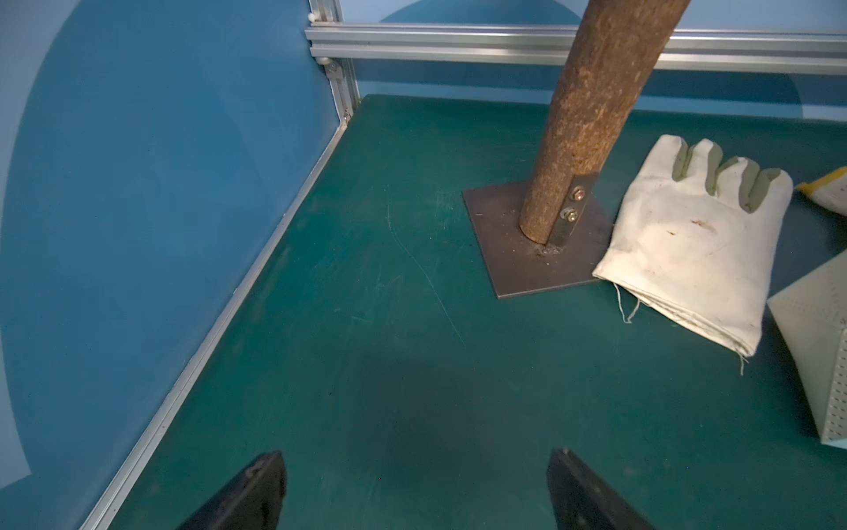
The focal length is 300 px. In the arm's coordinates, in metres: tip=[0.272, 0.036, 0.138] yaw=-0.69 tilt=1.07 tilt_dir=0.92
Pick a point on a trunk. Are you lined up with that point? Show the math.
Trunk: pixel (591, 100)
Going straight down, the gripper lands at: (430, 482)
Error right in the picture ~ 0.111 m
Error up in the picture ~ 0.185 m
Picture right, in the arm's axes = (cos(yaw), sin(yaw)) = (cos(-0.69), sin(-0.69)) = (0.771, -0.637)
Picture up, in the arm's axes = (-sin(yaw), cos(yaw)) = (0.637, 0.771)
Move = error right * picture right + error up * picture up = 0.111 * (0.771, -0.637) + 0.185 * (0.637, 0.771) = (0.203, 0.072) m
Goal = tip + move = (0.272, 0.036) + (0.203, 0.072) = (0.475, 0.108) m
Length of the move = sqrt(0.203**2 + 0.072**2) = 0.215 m
Lined up (within 0.02 m)? 0.215 >= 0.02, so no
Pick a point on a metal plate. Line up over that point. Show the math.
Metal plate: pixel (517, 262)
Going straight down, the gripper lands at: (430, 482)
Error right in the picture ~ 0.088 m
Error up in the picture ~ 0.167 m
Picture right, in the arm's axes = (cos(yaw), sin(yaw)) = (cos(-0.69), sin(-0.69)) = (0.771, -0.637)
Picture up, in the arm's axes = (-sin(yaw), cos(yaw)) = (0.637, 0.771)
Move = error right * picture right + error up * picture up = 0.088 * (0.771, -0.637) + 0.167 * (0.637, 0.771) = (0.174, 0.073) m
Goal = tip + move = (0.272, 0.036) + (0.174, 0.073) = (0.446, 0.109) m
Length of the move = sqrt(0.174**2 + 0.073**2) = 0.189 m
Lined up before the move (within 0.02 m)? 0.189 >= 0.02, so no
